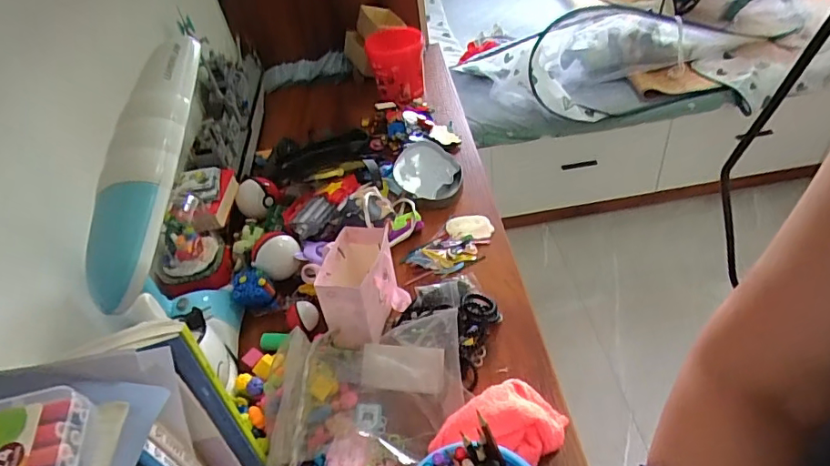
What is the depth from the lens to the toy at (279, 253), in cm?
79.3
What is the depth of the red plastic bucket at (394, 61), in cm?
117.4
